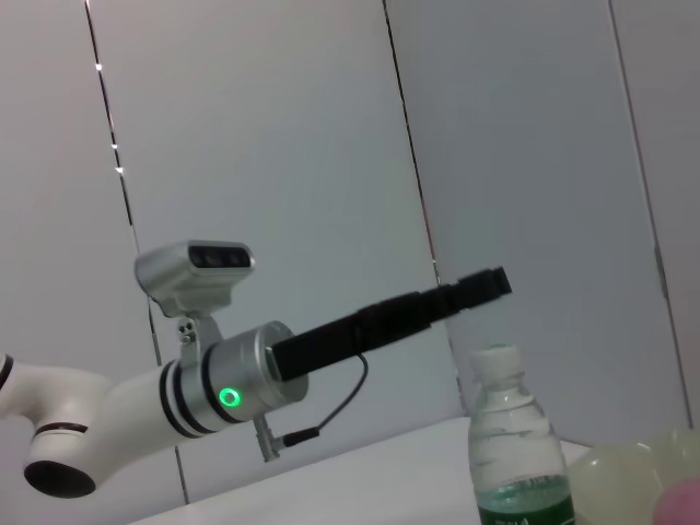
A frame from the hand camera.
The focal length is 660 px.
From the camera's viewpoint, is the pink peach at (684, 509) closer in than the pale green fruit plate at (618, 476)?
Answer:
Yep.
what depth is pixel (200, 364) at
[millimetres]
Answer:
Around 472mm.
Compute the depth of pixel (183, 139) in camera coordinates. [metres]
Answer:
I'd estimate 0.856m.
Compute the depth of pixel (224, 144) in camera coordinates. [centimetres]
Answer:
Looks like 87.5cm.
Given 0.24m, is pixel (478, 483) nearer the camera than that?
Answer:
Nope.
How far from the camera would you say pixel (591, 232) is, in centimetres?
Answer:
Maybe 67.5cm.
